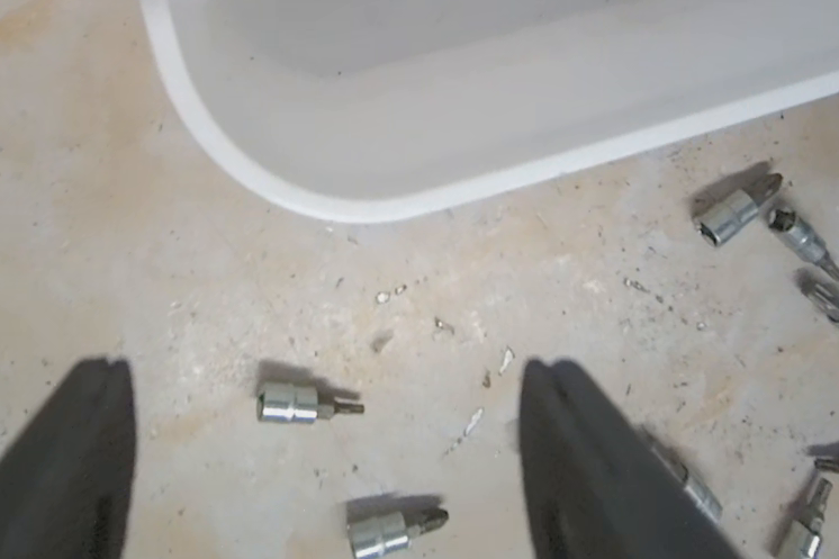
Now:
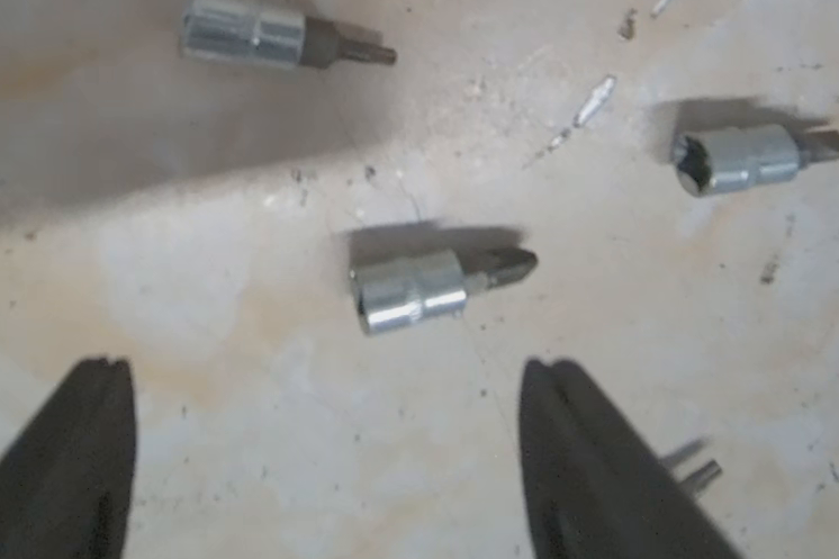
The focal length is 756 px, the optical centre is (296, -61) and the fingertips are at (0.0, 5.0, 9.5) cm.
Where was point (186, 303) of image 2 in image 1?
[259, 547]
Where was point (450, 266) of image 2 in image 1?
[399, 522]
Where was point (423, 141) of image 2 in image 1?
[382, 450]
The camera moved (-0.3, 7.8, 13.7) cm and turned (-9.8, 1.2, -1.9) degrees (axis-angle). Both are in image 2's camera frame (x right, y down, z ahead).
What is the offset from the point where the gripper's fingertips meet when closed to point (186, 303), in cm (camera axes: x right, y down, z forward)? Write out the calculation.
Same point in image 1: (259, 547)
Lens distortion: small, but non-square pixels can throw off triangulation
Depth ≈ 12.6 cm
Right of the camera ≈ -1.8 cm
Down from the camera ≈ 5.7 cm
Offset = (right, down, depth) - fingertips = (-1.8, 5.7, 12.6) - (0.0, 5.0, 9.5) = (-1.8, 0.7, 3.1) cm
Is that point where the fingertips would close? no
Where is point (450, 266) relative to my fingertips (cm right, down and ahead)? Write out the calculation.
Same point in image 1: (399, 522)
Lens distortion: small
Without the rotation = (399, 522) rotated by (9.8, -1.2, 1.9) degrees = (358, 340)
Parallax in x = 358 - 450 = -92 px
Pixels from centre = 358 - 296 = 62 px
Depth = (focal length · move right - pixels from centre · move ahead) / parallax = (756 · (-0.3) - 62 · 13.7) / (-92) = (-226.8 - 849.4) / (-92) = -1076.2 / (-92) = 11.7 cm
Right of the camera ≈ 2.4 cm
Down from the camera ≈ 4.7 cm
Offset = (right, down, depth) - fingertips = (2.4, 4.7, 11.7) - (0.0, 5.0, 9.5) = (2.4, -0.3, 2.2) cm
Is that point where the fingertips would close? no
